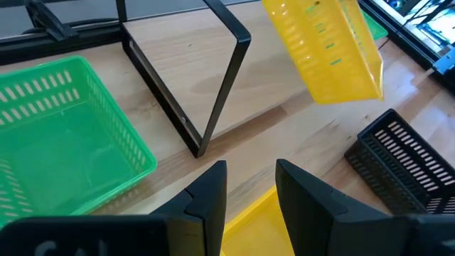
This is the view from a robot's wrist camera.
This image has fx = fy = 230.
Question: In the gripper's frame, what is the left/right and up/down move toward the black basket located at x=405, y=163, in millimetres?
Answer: right: 274 mm and down: 122 mm

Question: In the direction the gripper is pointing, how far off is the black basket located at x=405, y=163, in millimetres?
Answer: 233 mm

